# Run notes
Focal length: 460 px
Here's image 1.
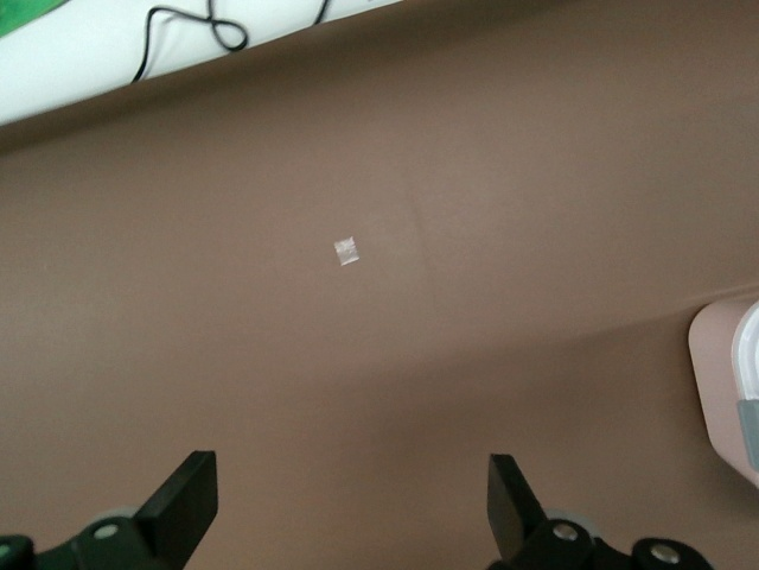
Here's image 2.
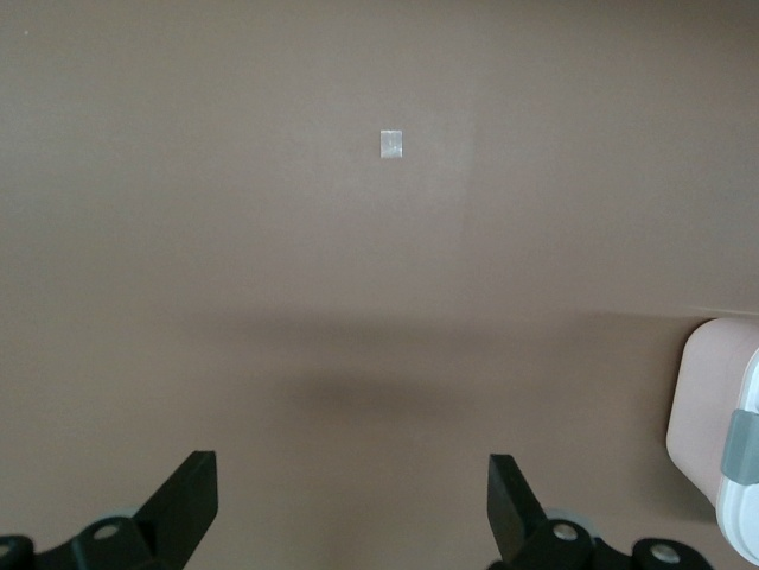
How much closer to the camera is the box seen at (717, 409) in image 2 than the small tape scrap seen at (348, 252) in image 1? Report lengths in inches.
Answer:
4.6
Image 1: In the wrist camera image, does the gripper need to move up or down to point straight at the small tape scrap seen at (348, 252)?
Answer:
up
